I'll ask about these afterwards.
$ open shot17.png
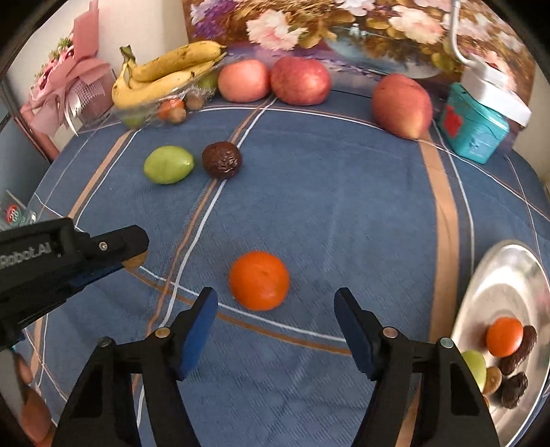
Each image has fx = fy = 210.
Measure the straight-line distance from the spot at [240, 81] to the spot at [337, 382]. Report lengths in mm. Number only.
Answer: 316
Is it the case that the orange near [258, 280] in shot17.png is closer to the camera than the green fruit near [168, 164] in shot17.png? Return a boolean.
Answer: true
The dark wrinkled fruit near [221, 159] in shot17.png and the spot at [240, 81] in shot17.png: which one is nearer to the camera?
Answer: dark wrinkled fruit near [221, 159] in shot17.png
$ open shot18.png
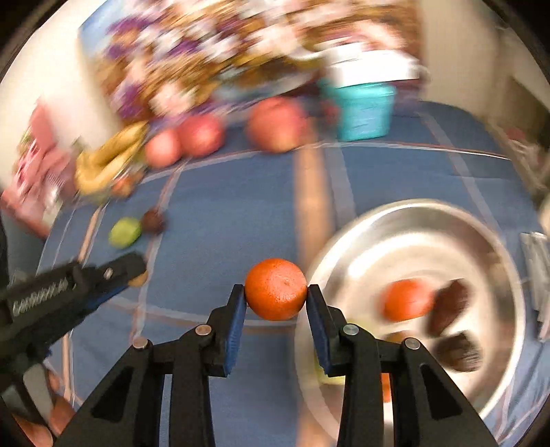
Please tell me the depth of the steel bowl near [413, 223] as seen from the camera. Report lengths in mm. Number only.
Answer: 171
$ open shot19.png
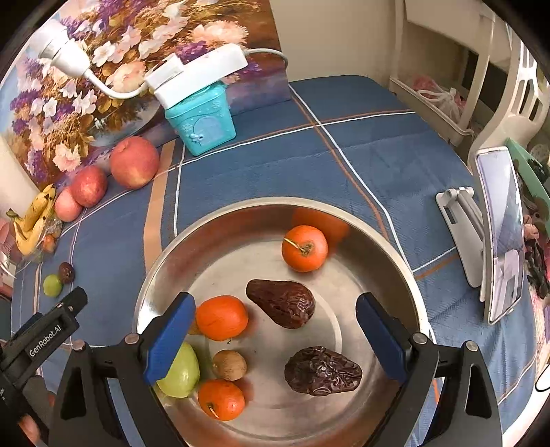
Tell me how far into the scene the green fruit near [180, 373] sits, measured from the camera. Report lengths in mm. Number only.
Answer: 121
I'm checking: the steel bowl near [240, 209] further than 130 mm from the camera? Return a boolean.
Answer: true
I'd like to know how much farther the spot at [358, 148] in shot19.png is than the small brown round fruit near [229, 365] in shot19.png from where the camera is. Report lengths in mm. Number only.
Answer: 98
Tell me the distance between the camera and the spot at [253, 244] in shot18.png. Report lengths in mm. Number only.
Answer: 214
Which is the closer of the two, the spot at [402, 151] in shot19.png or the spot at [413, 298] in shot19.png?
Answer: spot at [413, 298] in shot19.png
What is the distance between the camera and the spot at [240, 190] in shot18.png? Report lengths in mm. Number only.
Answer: 252
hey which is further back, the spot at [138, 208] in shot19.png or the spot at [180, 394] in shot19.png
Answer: spot at [138, 208] in shot19.png
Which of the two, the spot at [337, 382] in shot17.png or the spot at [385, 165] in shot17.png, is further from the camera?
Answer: spot at [385, 165] in shot17.png
